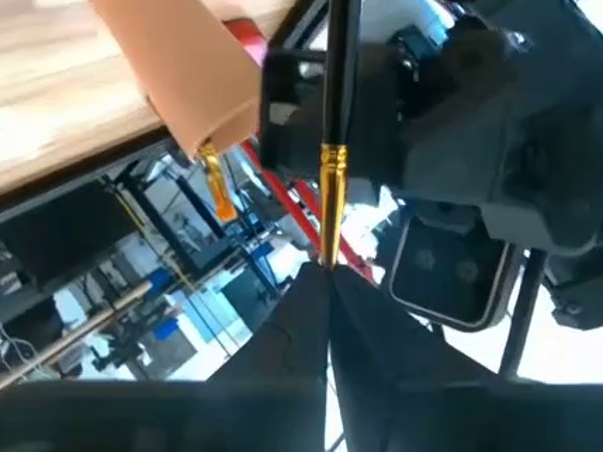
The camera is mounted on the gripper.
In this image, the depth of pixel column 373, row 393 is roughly 68 mm.
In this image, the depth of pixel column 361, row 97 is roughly 140 mm.
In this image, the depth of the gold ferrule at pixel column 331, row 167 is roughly 102 mm.
